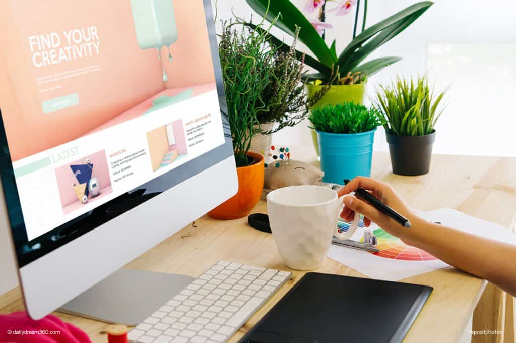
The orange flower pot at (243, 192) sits 121.9cm from the camera.
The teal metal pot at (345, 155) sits 136.2cm from the camera.
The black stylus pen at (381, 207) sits 107.2cm from the camera.
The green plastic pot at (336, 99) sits 148.6cm from the camera.
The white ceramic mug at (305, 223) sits 103.2cm from the camera.
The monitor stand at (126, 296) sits 100.7cm from the camera.
